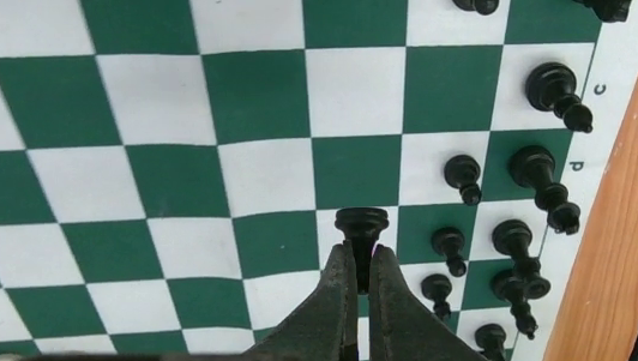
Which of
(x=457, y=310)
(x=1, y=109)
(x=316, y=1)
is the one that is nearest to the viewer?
(x=316, y=1)

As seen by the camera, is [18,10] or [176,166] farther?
[176,166]

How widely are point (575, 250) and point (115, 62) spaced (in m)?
0.22

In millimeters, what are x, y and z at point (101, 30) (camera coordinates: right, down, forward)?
(-74, -51, 186)

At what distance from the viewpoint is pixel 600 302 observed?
0.907 feet

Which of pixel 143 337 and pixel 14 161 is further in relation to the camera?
pixel 143 337

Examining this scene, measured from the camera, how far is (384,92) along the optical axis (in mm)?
201

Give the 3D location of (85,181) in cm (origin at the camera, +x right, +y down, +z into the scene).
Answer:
(-9.5, 0.1, 22.2)

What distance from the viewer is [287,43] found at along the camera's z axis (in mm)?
189

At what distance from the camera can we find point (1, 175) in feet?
0.72

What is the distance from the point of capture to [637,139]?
8.49 inches

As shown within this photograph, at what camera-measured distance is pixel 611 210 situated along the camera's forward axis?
0.781 ft

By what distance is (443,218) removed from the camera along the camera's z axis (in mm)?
237

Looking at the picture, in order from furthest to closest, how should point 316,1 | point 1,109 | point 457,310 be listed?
1. point 457,310
2. point 1,109
3. point 316,1

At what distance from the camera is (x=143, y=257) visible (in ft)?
0.81

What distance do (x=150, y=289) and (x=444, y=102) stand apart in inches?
6.48

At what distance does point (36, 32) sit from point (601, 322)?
0.31 m

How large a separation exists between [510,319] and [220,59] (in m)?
0.21

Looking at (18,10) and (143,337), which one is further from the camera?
(143,337)

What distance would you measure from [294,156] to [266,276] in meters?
0.07

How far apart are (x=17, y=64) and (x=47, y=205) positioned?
6.3 cm

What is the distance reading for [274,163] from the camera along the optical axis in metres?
0.22

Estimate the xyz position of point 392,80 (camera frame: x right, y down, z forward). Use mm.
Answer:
(28, -38, 198)
